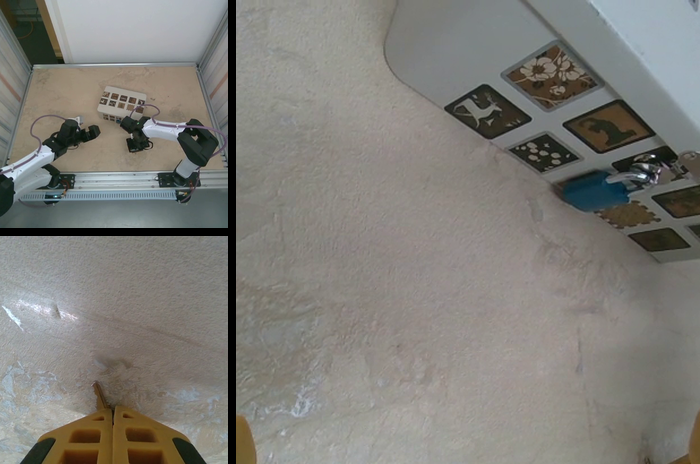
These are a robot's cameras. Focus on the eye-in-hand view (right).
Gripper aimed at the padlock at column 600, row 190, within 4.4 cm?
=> No.
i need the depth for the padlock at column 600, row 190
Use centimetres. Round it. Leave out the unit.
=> 22
